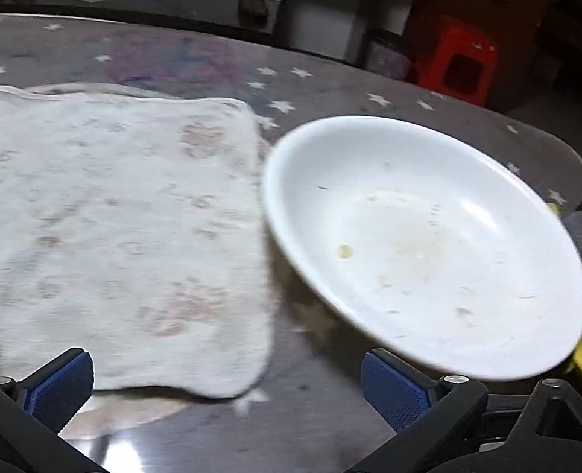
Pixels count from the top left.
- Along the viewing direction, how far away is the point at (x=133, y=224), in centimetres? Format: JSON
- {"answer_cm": 25.6}
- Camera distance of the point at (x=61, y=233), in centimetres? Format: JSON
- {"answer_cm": 23.7}
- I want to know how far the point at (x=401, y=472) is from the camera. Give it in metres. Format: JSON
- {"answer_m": 0.064}
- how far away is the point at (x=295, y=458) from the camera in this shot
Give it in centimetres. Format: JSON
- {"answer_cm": 18.0}
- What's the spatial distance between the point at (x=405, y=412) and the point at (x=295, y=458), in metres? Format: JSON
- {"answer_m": 0.090}
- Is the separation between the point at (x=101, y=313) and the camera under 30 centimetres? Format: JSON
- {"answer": true}
